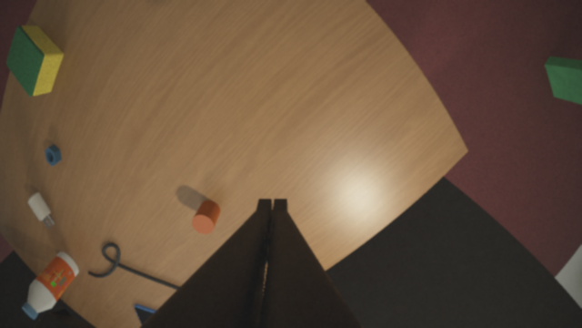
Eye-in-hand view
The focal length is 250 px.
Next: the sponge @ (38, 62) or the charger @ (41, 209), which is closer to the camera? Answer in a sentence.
In the depth comparison of the sponge @ (38, 62) and the charger @ (41, 209), the closer one is the sponge.
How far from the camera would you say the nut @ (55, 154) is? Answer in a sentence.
The estimated depth of the nut @ (55, 154) from the camera is 234 mm.
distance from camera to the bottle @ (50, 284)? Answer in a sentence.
From where the picture was taken, the bottle @ (50, 284) is about 247 mm away.
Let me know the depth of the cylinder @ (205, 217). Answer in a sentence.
The cylinder @ (205, 217) lies at roughly 242 mm from the camera.
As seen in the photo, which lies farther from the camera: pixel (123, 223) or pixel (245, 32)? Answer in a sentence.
From the camera's viewpoint, the farther of pixel (123, 223) and pixel (245, 32) is pixel (123, 223).
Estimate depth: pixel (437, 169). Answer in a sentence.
Pixel (437, 169) appears at a camera distance of 263 mm.
